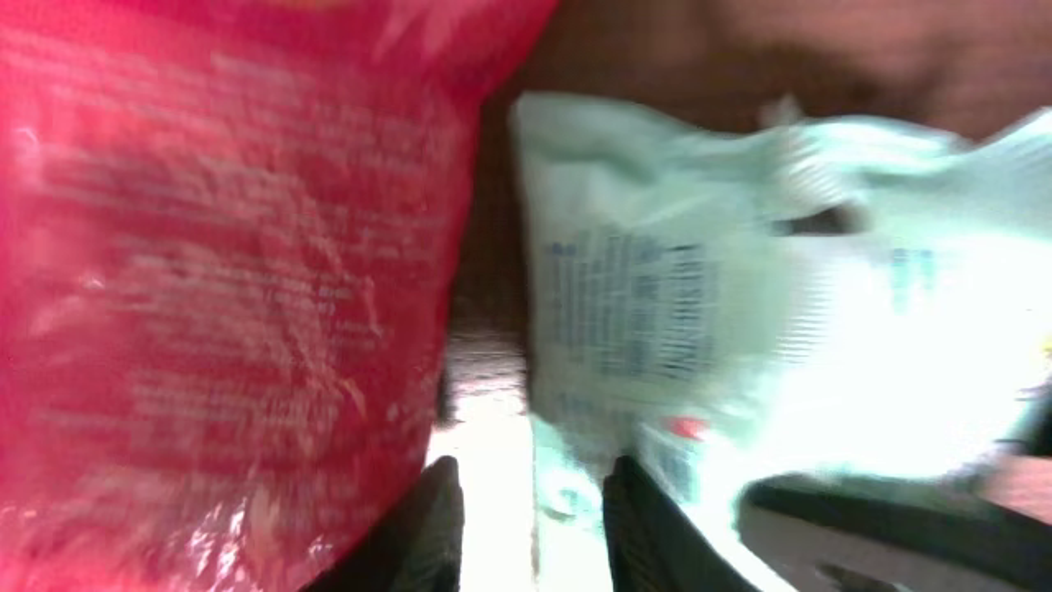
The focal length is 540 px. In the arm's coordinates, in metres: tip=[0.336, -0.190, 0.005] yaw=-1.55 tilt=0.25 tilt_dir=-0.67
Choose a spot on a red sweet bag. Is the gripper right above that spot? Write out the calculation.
Red sweet bag: pixel (239, 134)
Where the gripper would land: (515, 448)
Offset right in the image ≈ -0.045 m
Offset up in the image ≈ 0.060 m
Image right, in the arm's axes = (cos(yaw), sin(yaw)) = (cos(-1.55), sin(-1.55)) = (0.021, -1.000)
Image up, in the arm's axes = (-sin(yaw), cos(yaw)) = (1.000, 0.021)
Move = offset right * image right + offset up * image up = -0.045 * (0.021, -1.000) + 0.060 * (1.000, 0.021) = (0.059, 0.046) m
Goal = tip + move = (0.336, -0.190) + (0.059, 0.046) = (0.395, -0.144) m
Distance to move = sqrt(0.059^2 + 0.046^2) = 0.075 m
Lined up (within 0.02 m)? 0.075 >= 0.02, so no
